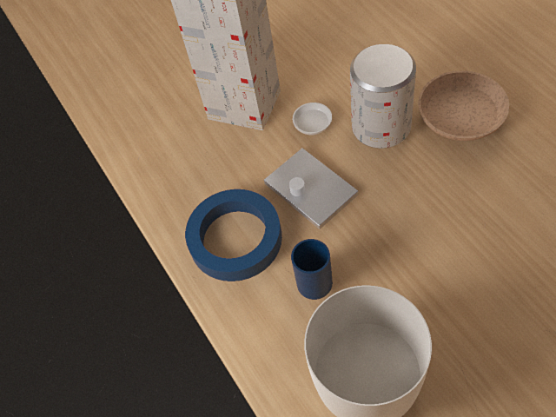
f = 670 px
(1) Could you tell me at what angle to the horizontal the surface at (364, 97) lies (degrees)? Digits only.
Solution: 90
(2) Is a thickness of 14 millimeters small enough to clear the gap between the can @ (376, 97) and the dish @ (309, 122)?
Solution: yes
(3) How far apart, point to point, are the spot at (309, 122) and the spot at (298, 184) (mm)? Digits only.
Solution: 113
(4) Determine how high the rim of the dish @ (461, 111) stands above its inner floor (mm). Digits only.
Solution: 16
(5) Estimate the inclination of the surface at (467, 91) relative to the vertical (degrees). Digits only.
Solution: 89
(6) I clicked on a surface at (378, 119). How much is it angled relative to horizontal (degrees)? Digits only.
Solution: 90
